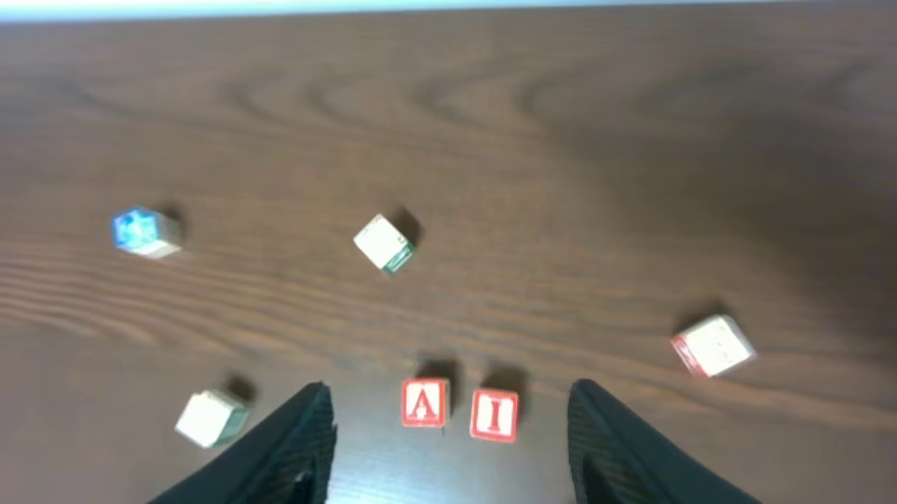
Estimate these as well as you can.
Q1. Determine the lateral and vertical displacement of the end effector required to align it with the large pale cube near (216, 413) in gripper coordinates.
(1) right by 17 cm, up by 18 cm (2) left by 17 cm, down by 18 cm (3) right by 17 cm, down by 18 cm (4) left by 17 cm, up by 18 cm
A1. (2)

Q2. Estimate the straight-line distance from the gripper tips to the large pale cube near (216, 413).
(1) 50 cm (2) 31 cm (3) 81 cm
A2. (2)

